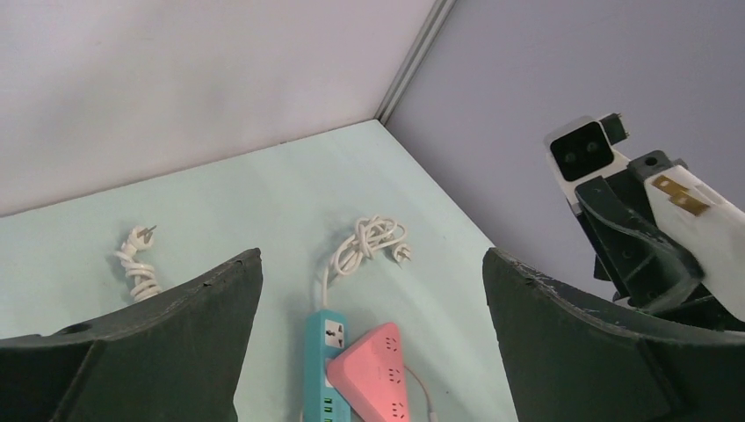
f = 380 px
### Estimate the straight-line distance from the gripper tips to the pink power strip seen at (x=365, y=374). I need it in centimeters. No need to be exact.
36

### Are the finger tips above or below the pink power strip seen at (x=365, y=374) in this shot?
above

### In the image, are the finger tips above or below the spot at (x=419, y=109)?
below

